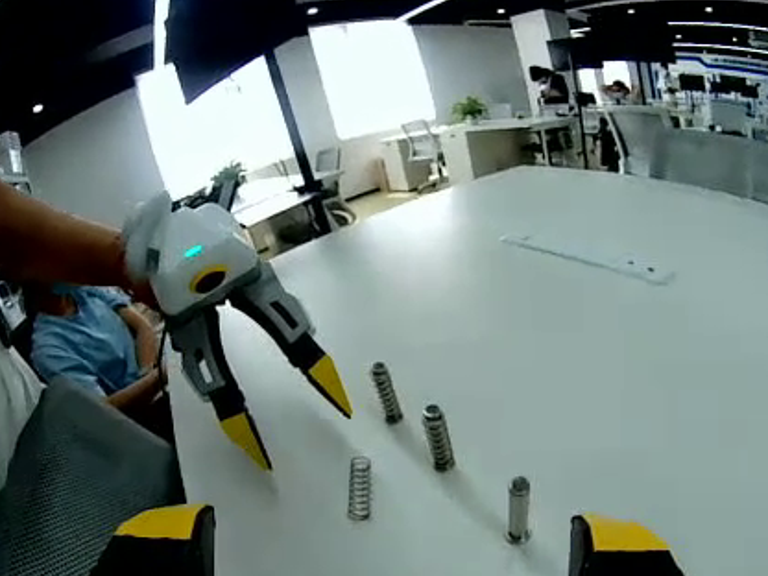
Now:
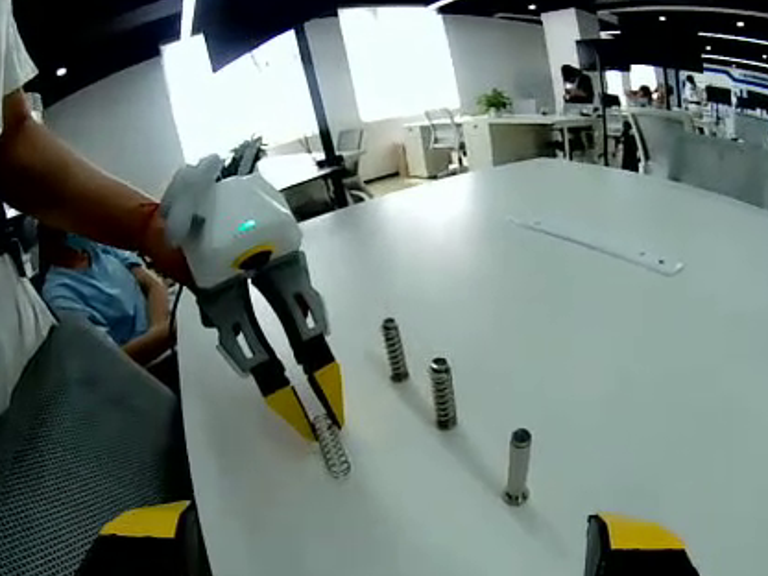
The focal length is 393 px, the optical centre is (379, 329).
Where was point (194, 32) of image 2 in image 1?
[167, 61]
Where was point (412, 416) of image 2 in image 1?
[409, 458]
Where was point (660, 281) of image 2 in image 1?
[649, 290]
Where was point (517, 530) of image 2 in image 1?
[520, 568]
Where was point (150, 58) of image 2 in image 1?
[125, 89]
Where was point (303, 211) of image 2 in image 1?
[289, 234]
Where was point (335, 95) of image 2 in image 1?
[310, 115]
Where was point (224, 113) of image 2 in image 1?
[202, 141]
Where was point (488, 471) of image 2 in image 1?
[488, 511]
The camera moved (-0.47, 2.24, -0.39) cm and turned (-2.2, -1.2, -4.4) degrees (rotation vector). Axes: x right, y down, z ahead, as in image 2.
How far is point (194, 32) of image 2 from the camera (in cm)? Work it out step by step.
In image 1: (167, 61)
Lens distortion: too large to triangulate
Estimated depth ≈ 297.0 cm
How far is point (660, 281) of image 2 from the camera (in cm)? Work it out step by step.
In image 1: (649, 290)
Lens distortion: too large to triangulate
Estimated depth ≈ 39.7 cm
